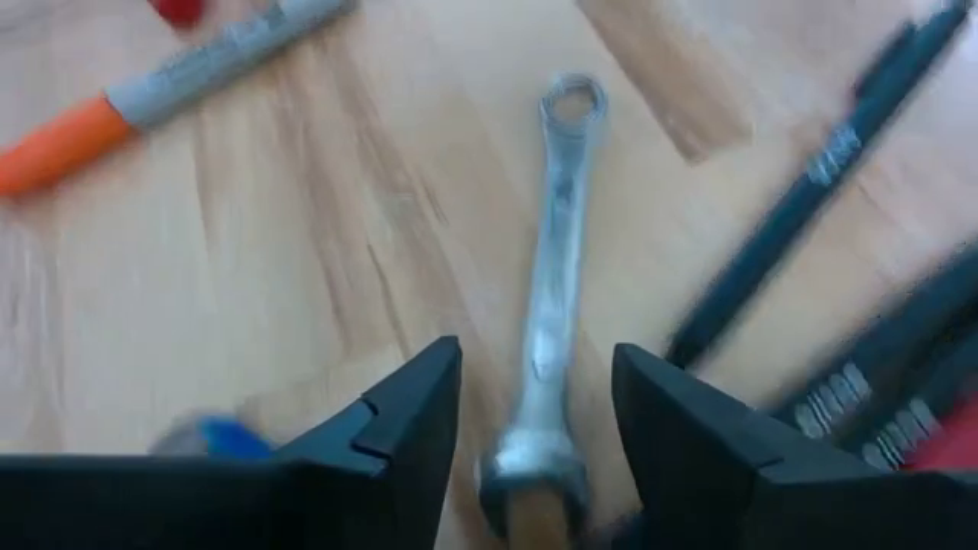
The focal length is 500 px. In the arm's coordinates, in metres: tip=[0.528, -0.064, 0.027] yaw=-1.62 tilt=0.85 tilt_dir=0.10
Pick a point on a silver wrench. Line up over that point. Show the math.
Silver wrench: at (550, 275)
Spot straight below the gripper: (542, 376)
Error right in the image ≈ 0.004 m
Error up in the image ≈ 0.026 m
Image right, in the arm's axes = (cos(yaw), sin(yaw)) = (cos(-1.62), sin(-1.62)) = (-0.049, -0.999)
Image up, in the arm's axes = (-sin(yaw), cos(yaw)) = (0.999, -0.049)
Move = error right · image right + error up · image up = 0.004 · (-0.049, -0.999) + 0.026 · (0.999, -0.049) = (0.026, -0.005) m
Target = tip + move = (0.528, -0.064) + (0.026, -0.005) = (0.554, -0.069) m
Length of the move = √(0.026² + (-0.005)²) = 0.026 m
Lined up to begin with (within 0.02 m)? 0.026 ≥ 0.02, so no
